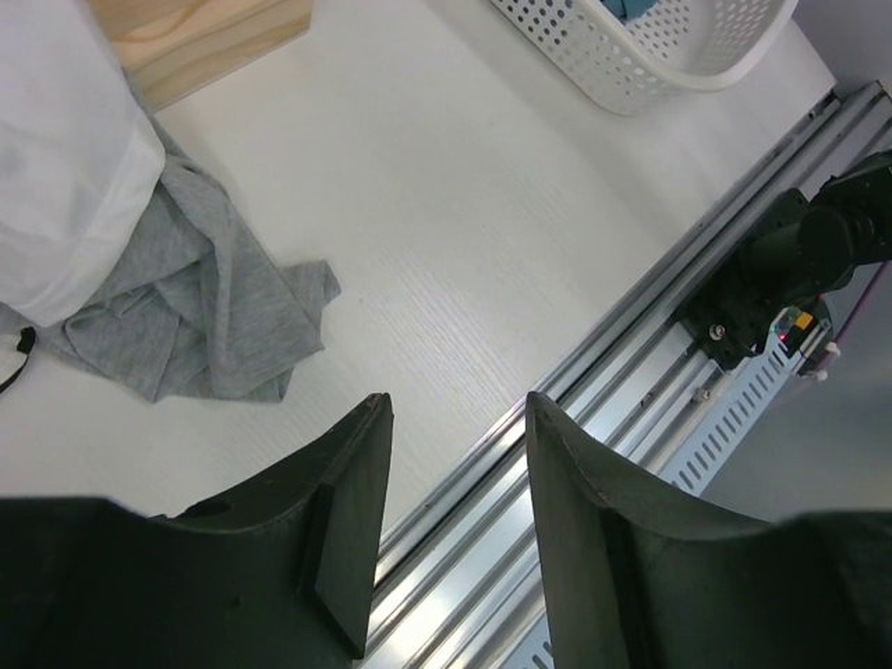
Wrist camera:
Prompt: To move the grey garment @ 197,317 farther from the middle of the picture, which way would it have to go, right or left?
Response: left

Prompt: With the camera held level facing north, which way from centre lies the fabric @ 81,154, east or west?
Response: west

